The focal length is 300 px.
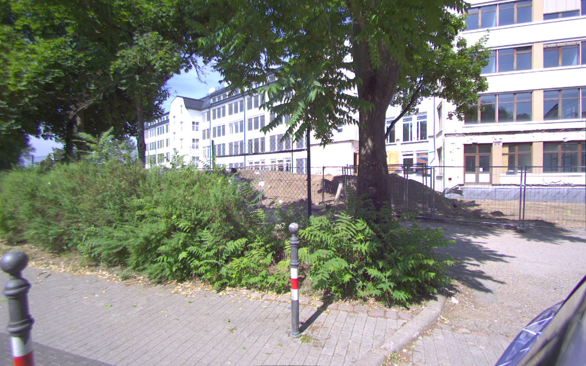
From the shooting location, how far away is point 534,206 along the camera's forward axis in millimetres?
16823

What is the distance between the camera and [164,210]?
4566 millimetres

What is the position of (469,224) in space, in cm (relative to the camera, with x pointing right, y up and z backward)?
(622, -147, -1043)

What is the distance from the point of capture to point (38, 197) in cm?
578

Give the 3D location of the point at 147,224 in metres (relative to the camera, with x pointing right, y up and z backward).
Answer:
(-2.29, -0.70, -4.90)

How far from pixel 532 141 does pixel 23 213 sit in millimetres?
32344

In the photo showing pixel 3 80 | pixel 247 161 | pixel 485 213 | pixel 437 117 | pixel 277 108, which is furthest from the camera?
pixel 247 161

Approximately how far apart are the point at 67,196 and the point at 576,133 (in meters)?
33.1

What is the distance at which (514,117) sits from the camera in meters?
30.6

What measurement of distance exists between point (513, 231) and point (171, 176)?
9.87 metres

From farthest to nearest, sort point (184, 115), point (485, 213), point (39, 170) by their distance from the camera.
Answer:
point (184, 115) > point (485, 213) > point (39, 170)

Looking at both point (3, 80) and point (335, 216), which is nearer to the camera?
point (335, 216)

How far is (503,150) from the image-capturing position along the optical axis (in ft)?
85.0

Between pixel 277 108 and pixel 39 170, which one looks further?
pixel 39 170

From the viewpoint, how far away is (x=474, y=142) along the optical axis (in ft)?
87.7

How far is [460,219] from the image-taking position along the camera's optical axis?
11627 millimetres

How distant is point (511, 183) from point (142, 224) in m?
29.8

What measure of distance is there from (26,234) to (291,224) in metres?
6.52

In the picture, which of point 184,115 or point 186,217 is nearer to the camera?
point 186,217

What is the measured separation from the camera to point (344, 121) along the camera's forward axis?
3.80 metres

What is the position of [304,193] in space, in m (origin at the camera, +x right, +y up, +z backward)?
(0.84, -0.71, -16.40)

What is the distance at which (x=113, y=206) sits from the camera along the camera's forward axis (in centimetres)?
509

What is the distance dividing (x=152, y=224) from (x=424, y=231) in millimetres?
7751
